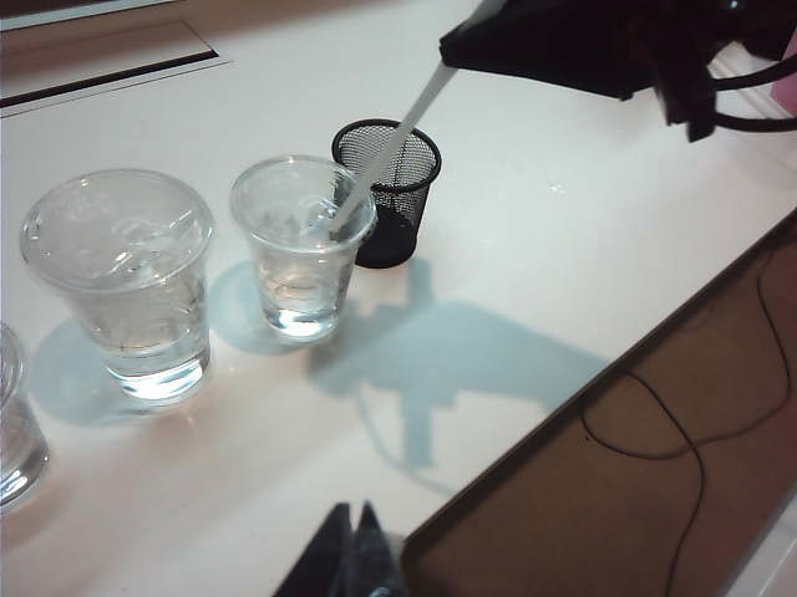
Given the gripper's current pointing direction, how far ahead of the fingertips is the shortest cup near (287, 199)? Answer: 29.7 cm
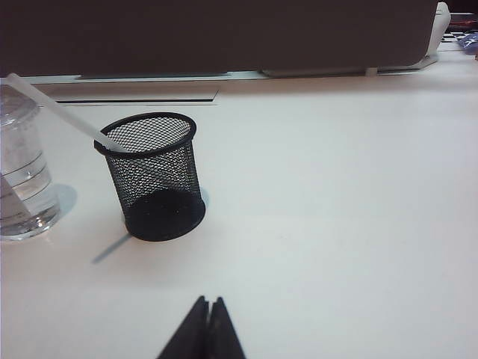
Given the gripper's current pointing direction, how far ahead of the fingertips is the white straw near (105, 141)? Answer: 20.0 cm
